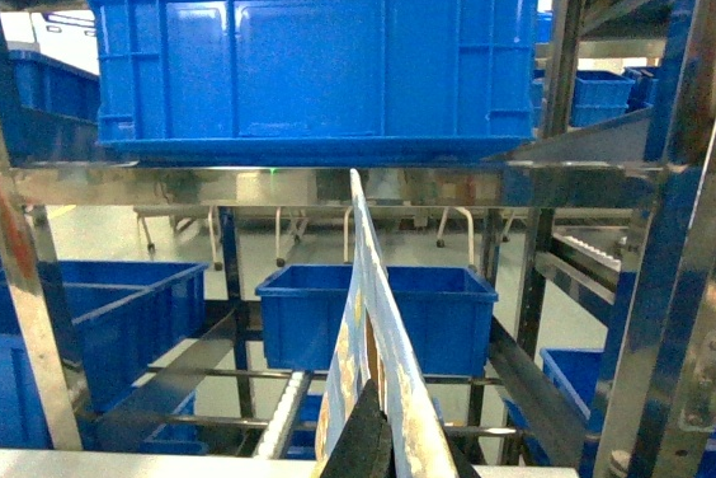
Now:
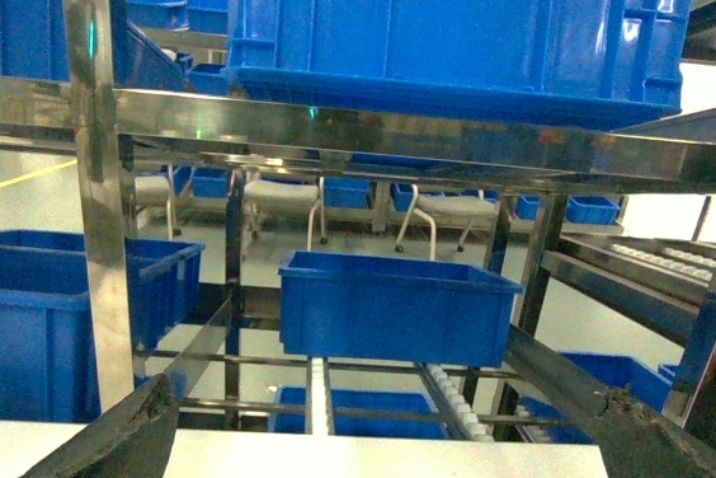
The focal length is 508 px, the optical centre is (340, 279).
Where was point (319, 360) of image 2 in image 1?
[298, 374]
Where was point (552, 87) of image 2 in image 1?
[393, 130]
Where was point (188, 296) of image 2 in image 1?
[192, 313]
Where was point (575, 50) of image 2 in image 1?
[412, 92]
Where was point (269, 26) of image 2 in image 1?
[128, 102]
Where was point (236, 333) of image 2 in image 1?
[244, 346]
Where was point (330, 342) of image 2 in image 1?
[310, 356]
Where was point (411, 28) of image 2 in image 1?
[254, 89]
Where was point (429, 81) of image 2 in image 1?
[273, 138]
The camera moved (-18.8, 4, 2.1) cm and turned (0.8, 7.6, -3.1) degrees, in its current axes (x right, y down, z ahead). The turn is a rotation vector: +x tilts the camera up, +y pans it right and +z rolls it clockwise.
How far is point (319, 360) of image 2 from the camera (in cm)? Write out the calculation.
Match in image 1: (298, 374)
Lens distortion: small
With the camera's turn undone = (298, 374) rotated by (-0.8, -7.6, 3.1) degrees = (223, 379)
Disparity in x = 223 - 319 = -96 px
Pixels from centre = 223 - 340 = -117 px
Depth = (focal length * move right - pixels from centre * move ahead) / disparity = (508 * (-18.8) - (-117) * 2.1) / (-96) = (-9550.4 - (-245.7)) / (-96) = -9304.7 / (-96) = 96.9 cm
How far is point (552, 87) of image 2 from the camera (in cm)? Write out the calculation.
Match in image 1: (393, 130)
Lens distortion: small
With the camera's turn undone = (393, 130) rotated by (-0.8, -7.6, 3.1) degrees = (333, 140)
Disparity in x = 333 - 552 = -219 px
Pixels from centre = 333 - 340 = -7 px
Depth = (focal length * move right - pixels from centre * move ahead) / disparity = (508 * (-18.8) - (-7) * 2.1) / (-219) = (-9550.4 - (-14.7)) / (-219) = -9535.7 / (-219) = 43.5 cm
